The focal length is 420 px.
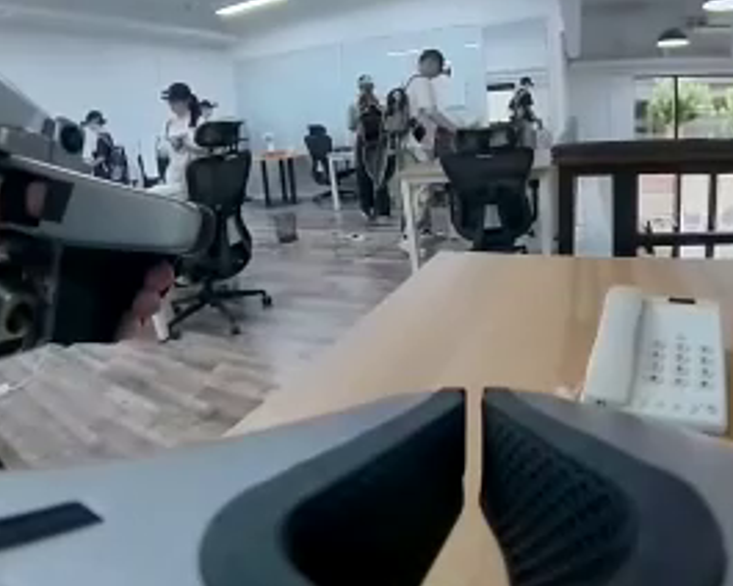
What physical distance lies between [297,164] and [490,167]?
4186 millimetres

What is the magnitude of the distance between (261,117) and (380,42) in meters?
2.02

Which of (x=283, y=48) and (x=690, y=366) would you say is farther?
(x=283, y=48)

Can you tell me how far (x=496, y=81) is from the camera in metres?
4.60

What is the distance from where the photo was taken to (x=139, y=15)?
4.41 meters

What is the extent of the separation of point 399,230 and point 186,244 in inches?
159.85

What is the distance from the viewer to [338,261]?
357.2 cm

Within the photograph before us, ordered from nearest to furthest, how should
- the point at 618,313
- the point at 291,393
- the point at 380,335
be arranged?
1. the point at 618,313
2. the point at 291,393
3. the point at 380,335

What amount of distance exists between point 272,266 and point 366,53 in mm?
3246

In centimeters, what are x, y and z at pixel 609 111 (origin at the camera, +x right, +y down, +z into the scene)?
(344.3, -249.7, 486.5)

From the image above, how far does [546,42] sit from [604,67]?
1254mm

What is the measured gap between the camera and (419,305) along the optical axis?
31.45 inches

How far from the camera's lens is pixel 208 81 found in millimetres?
5461

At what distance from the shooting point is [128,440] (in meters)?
1.71

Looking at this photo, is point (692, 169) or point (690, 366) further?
point (692, 169)

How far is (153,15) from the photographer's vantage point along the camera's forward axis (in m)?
4.53

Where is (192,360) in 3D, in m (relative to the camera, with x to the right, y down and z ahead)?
(-0.922, 0.376, 2.288)

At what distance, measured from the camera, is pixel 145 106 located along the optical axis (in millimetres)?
4896

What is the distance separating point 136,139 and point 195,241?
5.78 metres

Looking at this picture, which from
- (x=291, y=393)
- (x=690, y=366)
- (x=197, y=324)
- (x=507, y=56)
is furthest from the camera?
(x=507, y=56)

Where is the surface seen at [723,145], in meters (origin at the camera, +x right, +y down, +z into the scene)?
(0.800, -0.299, 0.680)

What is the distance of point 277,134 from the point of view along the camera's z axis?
18.610 ft

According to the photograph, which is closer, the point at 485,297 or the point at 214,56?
the point at 485,297
